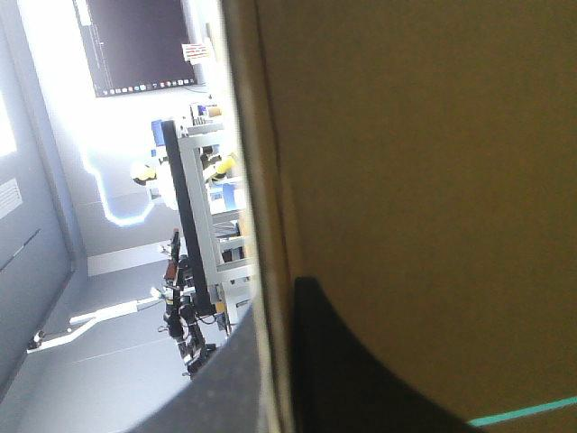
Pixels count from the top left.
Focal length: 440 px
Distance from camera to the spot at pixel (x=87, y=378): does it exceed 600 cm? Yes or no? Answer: No.
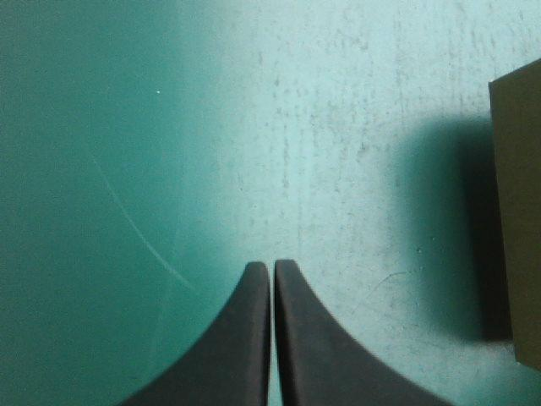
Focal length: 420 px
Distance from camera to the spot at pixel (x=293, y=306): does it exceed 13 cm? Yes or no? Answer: No.
